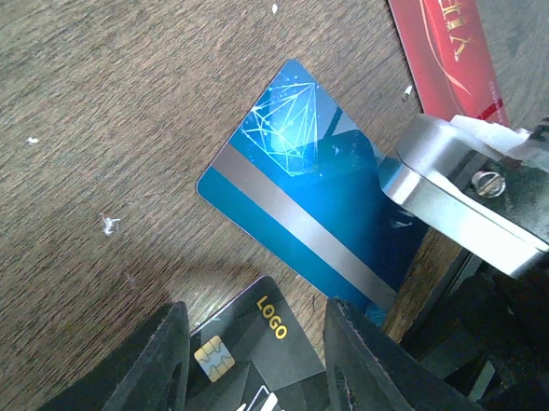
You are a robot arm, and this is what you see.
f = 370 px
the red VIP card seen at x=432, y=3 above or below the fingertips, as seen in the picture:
above
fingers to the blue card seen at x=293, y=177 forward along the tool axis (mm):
35
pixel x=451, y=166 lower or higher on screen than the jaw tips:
higher
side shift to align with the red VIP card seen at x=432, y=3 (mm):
71 right
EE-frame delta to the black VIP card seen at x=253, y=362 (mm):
1 left, 21 down, 5 forward
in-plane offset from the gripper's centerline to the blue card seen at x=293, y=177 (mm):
12 right, 27 up
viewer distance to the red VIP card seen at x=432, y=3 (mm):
147
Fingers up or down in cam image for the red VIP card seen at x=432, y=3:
up
